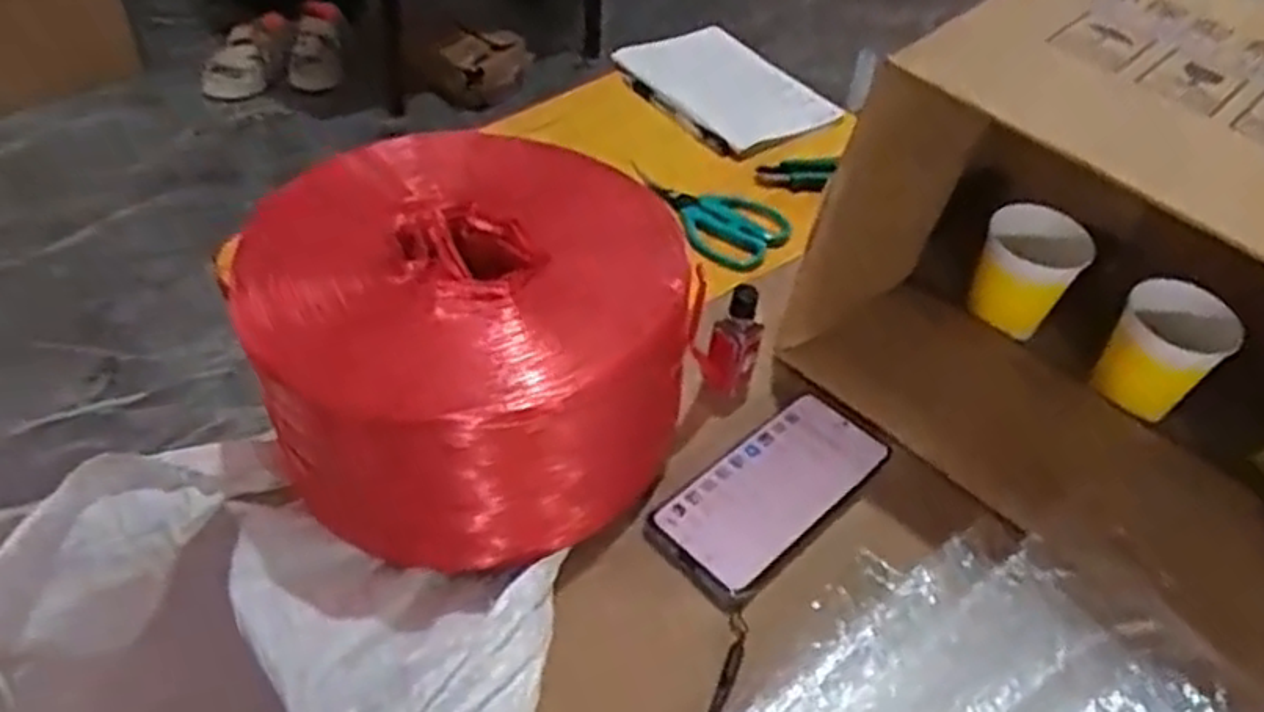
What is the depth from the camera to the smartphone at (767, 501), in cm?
60.3
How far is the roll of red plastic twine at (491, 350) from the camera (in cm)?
59.0
